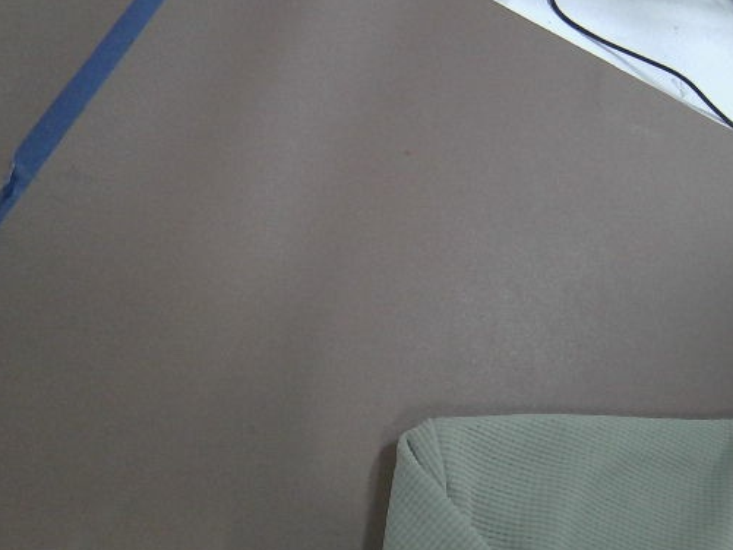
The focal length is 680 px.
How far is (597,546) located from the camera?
9.30 inches

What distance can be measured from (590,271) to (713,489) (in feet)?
0.32

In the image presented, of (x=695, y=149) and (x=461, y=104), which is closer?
(x=461, y=104)

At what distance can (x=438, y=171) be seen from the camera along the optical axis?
289mm

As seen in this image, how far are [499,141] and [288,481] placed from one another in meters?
0.18

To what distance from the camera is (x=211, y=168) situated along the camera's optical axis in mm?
252

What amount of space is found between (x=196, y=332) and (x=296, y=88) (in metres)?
0.12

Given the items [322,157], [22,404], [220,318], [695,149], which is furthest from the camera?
[695,149]

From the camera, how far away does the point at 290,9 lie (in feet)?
0.99

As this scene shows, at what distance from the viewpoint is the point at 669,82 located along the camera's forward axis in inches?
21.91

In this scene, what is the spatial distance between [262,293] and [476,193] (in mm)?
106

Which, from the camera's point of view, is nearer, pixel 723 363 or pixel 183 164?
pixel 183 164

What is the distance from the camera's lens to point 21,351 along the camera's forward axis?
0.20 meters

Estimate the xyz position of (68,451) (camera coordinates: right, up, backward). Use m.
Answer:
(-0.087, -0.051, -0.193)

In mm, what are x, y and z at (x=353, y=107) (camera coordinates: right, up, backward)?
(-6, 70, -288)

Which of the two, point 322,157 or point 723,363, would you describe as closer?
point 322,157

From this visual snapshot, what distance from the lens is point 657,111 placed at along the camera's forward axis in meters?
0.36

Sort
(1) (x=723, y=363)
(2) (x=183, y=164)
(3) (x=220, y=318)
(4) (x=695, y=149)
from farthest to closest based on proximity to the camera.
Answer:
(4) (x=695, y=149) > (1) (x=723, y=363) > (2) (x=183, y=164) > (3) (x=220, y=318)

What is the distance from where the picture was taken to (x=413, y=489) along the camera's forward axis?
0.726ft

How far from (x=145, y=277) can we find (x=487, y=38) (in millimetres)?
208

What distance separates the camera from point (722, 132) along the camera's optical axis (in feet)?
1.20

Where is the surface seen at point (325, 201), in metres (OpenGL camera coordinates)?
(-0.016, 0.028, -0.263)

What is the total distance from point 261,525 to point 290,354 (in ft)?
0.18
